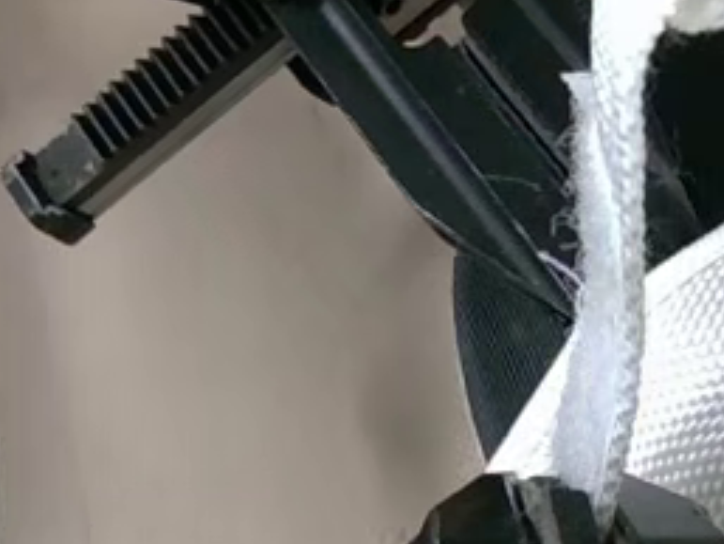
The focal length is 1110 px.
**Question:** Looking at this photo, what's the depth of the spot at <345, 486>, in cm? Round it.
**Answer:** 19

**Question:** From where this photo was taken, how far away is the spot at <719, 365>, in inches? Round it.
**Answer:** 4

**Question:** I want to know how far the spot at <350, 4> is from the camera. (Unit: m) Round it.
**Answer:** 0.13

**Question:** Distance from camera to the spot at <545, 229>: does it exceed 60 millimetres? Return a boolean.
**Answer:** true

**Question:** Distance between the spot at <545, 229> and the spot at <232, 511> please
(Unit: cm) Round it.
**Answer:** 10

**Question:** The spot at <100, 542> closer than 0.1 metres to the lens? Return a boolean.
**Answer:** false

